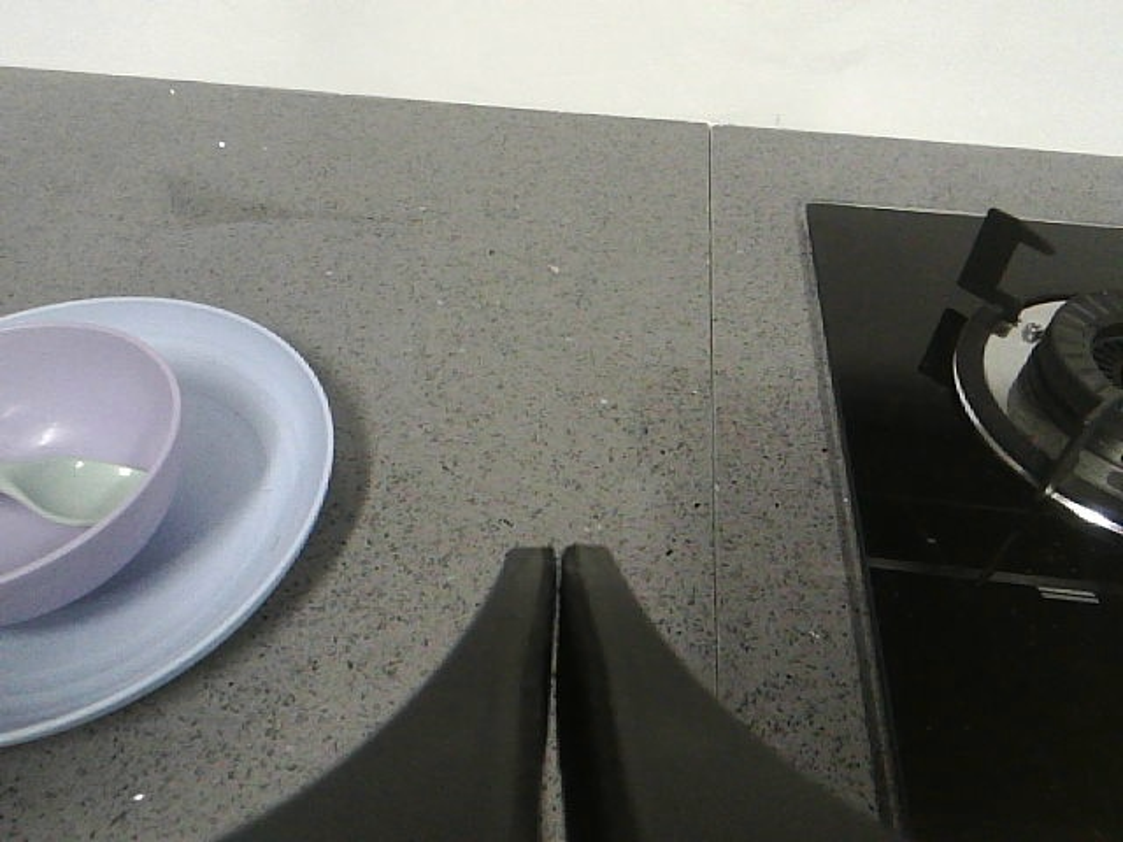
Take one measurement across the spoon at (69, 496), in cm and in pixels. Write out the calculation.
Actual size ≈ 2.7 cm
Opposite edges: (66, 525), (74, 459)
Size in the image = √((74 - 66)² + (525 - 459)²) = 66 px
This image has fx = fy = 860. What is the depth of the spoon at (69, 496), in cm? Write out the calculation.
Distance from the camera = focal length × actual size / size in the image = 860 × 2.7 / 66 = 35.2 cm
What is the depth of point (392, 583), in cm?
35.4
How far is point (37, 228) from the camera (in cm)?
53.0
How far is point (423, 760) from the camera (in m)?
0.068
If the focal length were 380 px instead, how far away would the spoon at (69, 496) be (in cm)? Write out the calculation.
Distance from the camera = focal length × actual size / size in the image = 380 × 2.7 / 66 = 15.5 cm
